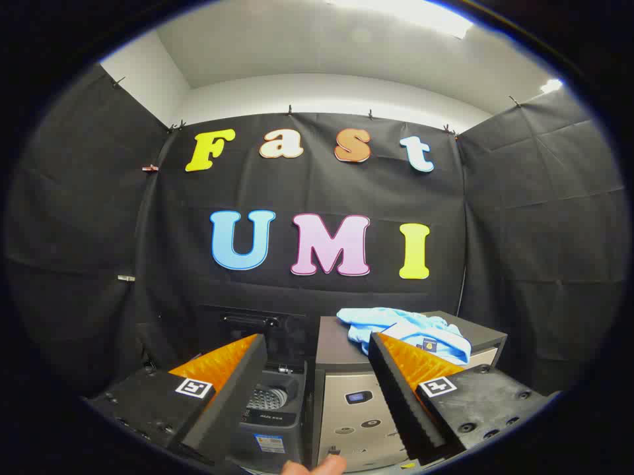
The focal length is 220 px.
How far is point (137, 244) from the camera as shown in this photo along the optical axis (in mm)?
902

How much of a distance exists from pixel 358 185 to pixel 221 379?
1.039 meters

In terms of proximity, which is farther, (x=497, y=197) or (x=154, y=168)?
(x=154, y=168)

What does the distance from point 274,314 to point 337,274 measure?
0.415 meters

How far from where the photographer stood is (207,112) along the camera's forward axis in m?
1.144

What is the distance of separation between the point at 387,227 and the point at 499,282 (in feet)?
2.123

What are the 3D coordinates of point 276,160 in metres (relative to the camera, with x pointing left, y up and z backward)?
(0.209, 0.455, -1.037)

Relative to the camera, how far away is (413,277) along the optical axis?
0.945 metres

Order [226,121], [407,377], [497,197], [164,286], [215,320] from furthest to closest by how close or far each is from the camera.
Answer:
[226,121] > [164,286] > [497,197] > [215,320] > [407,377]

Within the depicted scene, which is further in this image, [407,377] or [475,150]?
[475,150]

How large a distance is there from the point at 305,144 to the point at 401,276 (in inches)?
35.80

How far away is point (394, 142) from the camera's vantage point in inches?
41.30

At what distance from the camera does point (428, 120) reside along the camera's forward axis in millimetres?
1090

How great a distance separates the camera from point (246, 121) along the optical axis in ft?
3.568

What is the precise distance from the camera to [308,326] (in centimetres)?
89.8

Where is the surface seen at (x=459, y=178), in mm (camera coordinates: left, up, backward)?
(-821, 403, -1012)

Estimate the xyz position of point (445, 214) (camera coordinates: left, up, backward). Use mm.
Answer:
(-672, 144, -990)

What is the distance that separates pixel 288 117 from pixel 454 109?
4.107 feet

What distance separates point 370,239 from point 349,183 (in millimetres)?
331

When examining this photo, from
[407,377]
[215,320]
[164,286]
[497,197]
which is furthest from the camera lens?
[164,286]

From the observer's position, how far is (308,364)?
1.868 feet

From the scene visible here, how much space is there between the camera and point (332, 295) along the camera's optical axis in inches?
36.42
